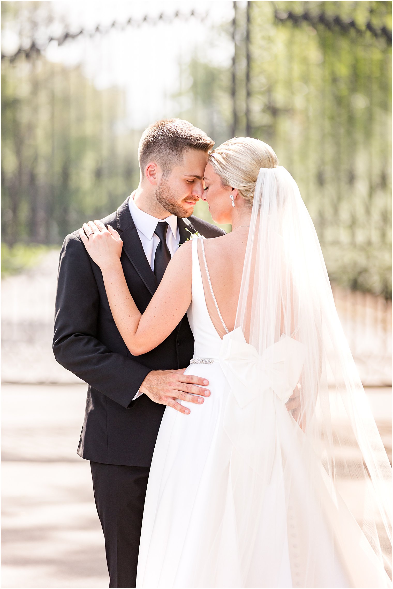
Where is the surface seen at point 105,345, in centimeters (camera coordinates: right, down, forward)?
(-41, 23, 504)

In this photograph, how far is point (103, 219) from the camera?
5.46m

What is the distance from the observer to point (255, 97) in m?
15.0

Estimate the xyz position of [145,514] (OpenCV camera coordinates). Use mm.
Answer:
(-214, 914, 4711)

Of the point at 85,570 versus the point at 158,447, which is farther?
the point at 85,570

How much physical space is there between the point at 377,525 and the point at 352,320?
10.3 meters

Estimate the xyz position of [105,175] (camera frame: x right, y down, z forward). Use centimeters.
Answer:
(-106, -138, 1320)

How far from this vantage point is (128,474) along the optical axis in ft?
16.3

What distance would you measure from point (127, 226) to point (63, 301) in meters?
0.57

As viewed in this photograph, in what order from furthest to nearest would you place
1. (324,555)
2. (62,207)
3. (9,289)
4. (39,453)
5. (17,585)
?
1. (9,289)
2. (62,207)
3. (39,453)
4. (17,585)
5. (324,555)

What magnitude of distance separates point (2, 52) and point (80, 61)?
0.98 m

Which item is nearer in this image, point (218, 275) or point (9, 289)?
point (218, 275)

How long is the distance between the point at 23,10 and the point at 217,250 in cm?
895

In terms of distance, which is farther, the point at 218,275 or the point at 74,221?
the point at 74,221

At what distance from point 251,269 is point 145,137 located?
4.12 ft

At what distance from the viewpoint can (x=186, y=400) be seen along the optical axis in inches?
184

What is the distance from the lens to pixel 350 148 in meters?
13.4

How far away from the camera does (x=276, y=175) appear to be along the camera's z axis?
15.4 ft

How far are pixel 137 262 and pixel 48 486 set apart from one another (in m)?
4.45

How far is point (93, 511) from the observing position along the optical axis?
26.8 ft

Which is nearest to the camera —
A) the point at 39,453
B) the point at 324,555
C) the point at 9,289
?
the point at 324,555

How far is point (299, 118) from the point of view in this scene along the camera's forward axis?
15.6 metres

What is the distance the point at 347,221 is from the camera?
13477 mm
